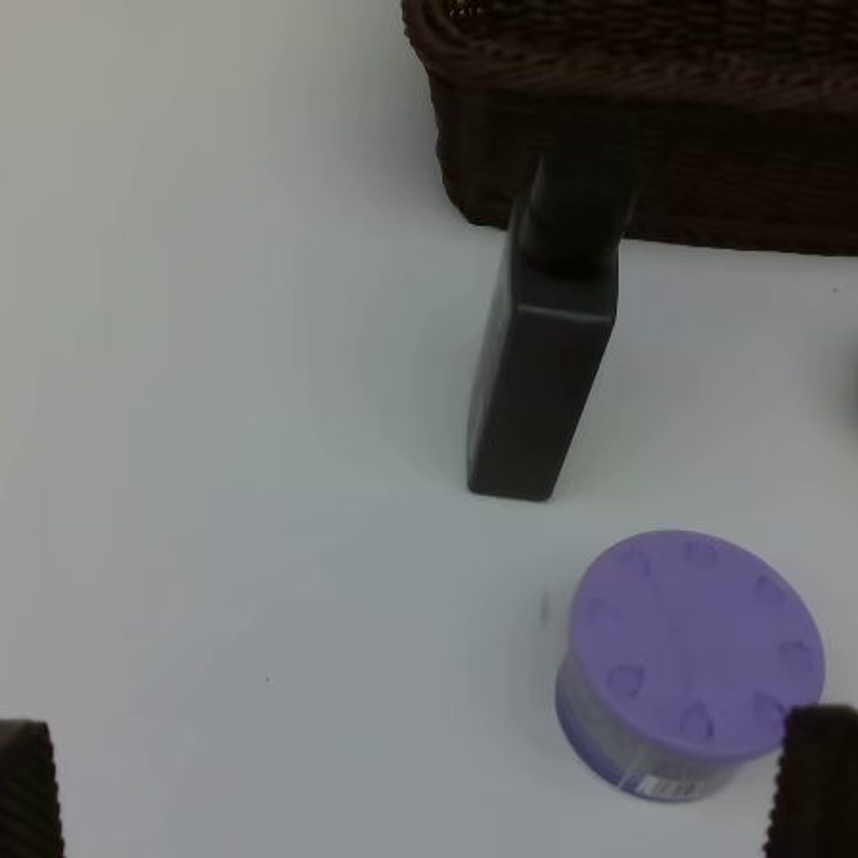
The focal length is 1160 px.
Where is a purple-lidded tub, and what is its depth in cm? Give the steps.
Position in the image: (694, 661)
Endpoints: (589, 767), (763, 563)
Size in pixels = sqrt((763 - 589)**2 + (767 - 563)**2) = 268 px
True size ~ 8.5 cm
Distance from the camera = focal length * true size / size in pixels = 1160 * 8.5 / 268 = 36.8 cm
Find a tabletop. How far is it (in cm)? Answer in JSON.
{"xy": [146, 383], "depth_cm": 46.3}
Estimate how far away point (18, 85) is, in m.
0.569
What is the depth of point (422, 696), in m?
0.391
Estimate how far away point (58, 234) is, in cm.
51.0
